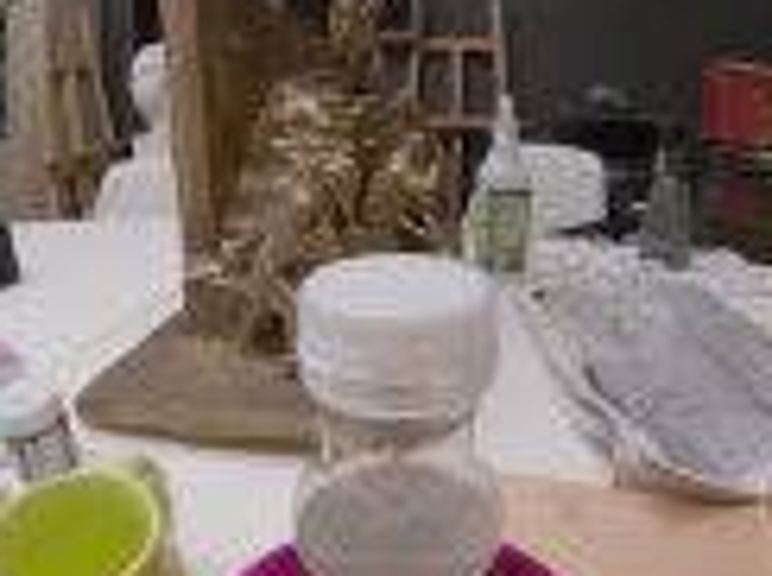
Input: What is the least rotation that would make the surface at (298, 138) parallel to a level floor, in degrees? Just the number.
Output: 62
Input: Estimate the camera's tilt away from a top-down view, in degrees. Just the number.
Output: 70
